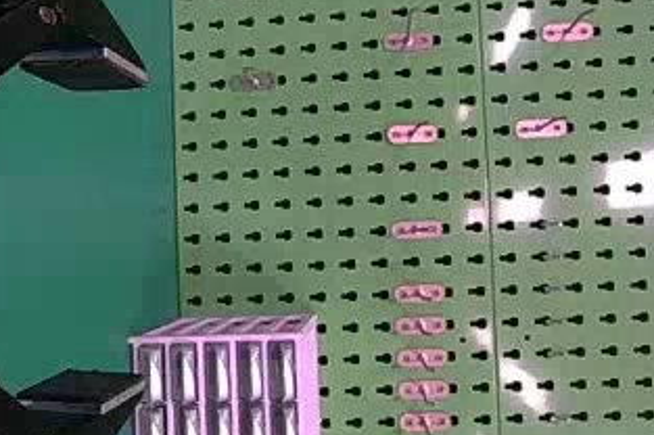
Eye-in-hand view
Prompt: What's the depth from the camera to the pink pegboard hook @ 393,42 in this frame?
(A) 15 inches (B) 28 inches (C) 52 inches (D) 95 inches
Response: B

